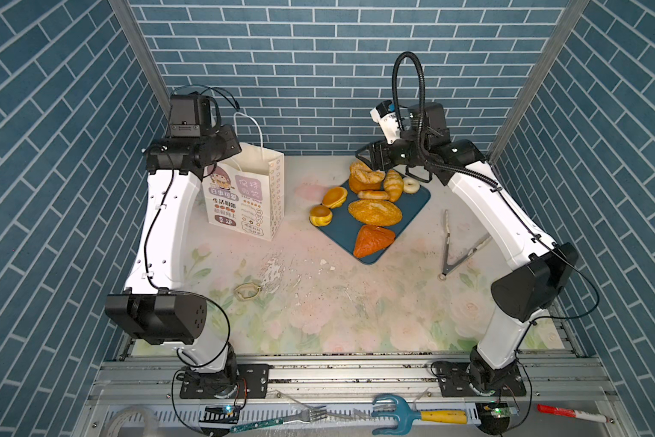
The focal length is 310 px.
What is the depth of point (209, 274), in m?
0.936
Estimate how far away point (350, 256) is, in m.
0.969
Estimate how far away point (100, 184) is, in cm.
77.7
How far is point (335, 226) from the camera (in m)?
1.024
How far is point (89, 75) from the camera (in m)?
0.734
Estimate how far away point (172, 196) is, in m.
0.465
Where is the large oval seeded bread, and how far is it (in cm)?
(362, 212), 101.9 cm
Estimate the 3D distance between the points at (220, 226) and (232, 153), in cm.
40.7
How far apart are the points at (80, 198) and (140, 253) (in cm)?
41.3
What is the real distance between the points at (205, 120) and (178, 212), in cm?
18.8
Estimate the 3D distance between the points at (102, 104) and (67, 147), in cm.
16.5
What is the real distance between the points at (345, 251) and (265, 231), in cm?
25.4
